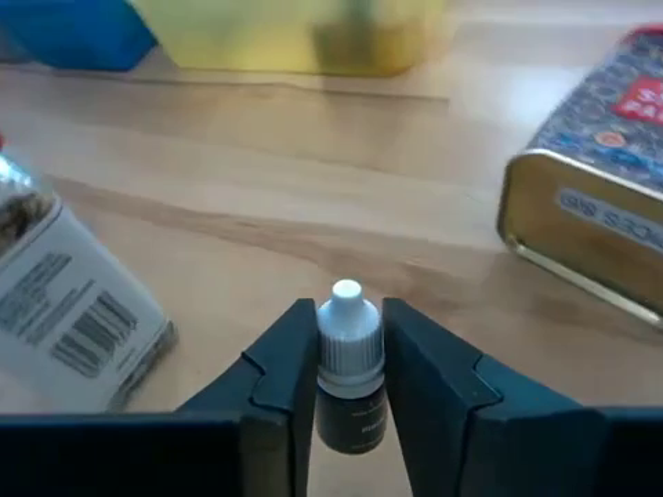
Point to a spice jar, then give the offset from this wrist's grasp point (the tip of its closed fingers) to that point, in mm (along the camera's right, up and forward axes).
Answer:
(7, 276), offset (-85, 11, -5)

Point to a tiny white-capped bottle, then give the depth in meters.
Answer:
(347, 362), 0.095 meters

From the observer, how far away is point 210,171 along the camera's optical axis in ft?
0.740

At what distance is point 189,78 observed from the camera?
28.8 centimetres

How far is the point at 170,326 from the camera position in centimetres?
16.3

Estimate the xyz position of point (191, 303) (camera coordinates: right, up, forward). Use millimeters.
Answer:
(-56, -22, 178)

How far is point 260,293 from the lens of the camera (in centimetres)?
17.4

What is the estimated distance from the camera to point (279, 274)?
0.585 feet

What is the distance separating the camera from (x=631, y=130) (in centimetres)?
13.2

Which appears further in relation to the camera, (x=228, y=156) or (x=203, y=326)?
(x=228, y=156)

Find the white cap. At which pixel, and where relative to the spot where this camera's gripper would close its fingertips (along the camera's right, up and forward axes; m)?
(347, 311), offset (-0.003, 0.005, -0.015)

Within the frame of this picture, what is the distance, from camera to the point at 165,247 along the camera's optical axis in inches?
7.83

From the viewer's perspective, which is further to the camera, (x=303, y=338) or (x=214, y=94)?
(x=214, y=94)

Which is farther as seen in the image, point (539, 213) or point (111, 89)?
point (111, 89)

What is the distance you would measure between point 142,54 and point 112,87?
0.118 feet

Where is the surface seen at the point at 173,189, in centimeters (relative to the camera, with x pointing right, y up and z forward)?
(-8.0, 3.0, 22.3)

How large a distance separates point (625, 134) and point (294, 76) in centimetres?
18.4

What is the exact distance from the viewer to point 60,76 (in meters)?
0.330

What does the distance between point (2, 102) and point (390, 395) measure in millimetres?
369

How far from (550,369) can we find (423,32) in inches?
7.27
